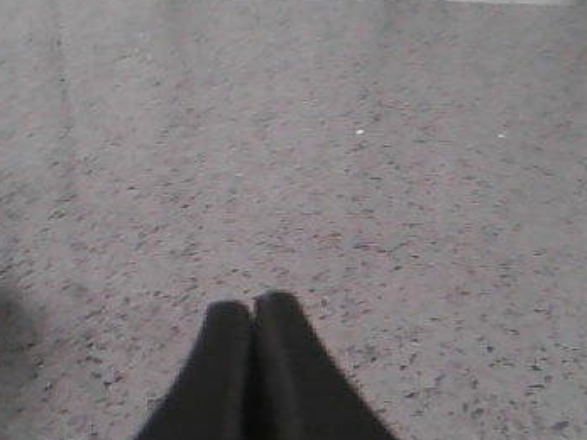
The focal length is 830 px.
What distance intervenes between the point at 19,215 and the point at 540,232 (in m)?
0.232

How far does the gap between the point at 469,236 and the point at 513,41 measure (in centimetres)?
22.4

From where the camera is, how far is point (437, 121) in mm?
449

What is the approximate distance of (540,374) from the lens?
0.297 m

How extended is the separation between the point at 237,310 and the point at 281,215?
266 millimetres

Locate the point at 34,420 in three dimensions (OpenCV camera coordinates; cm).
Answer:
(-8.6, 6.6, 28.0)

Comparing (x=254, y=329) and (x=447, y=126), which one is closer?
(x=254, y=329)

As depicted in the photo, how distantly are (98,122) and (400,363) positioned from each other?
0.757ft

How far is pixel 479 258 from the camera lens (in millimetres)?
351

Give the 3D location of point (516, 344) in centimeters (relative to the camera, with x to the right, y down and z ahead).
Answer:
(8.0, 4.4, 31.0)

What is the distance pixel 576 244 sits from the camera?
14.09 inches

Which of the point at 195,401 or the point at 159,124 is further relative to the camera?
the point at 159,124

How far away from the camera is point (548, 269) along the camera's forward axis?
0.344 m

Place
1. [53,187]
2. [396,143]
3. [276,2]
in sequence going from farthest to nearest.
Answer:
[276,2] > [396,143] > [53,187]

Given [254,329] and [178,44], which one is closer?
[254,329]

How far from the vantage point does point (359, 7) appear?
0.588 m

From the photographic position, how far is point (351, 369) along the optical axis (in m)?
0.298

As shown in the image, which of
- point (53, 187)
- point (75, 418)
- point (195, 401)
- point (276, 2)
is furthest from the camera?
point (276, 2)

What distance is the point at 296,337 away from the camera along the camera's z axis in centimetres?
10.1

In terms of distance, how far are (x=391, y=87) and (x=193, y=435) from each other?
0.419m

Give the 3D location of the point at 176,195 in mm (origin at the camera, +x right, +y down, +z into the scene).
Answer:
(-55, -11, 389)

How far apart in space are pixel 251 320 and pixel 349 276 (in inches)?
9.24

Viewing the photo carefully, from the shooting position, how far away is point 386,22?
0.564 meters
